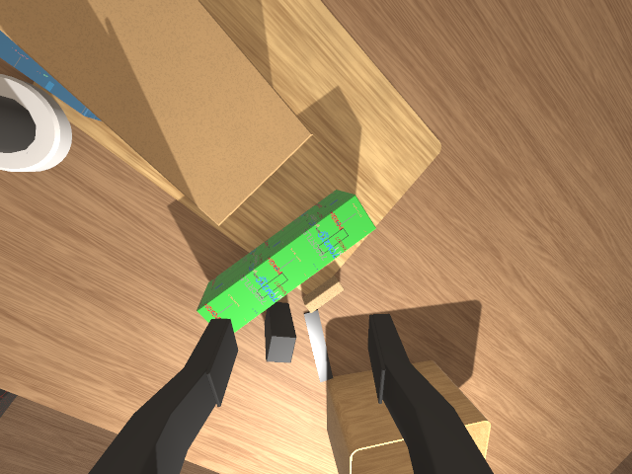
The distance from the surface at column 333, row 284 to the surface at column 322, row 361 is 13.6 cm.
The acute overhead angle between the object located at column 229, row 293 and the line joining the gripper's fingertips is 32 deg.
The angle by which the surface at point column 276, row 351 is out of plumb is 90 deg.
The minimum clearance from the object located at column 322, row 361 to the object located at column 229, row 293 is 7.4 cm.
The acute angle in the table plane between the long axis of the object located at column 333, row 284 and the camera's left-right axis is 33 deg.
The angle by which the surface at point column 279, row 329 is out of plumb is 0 deg.
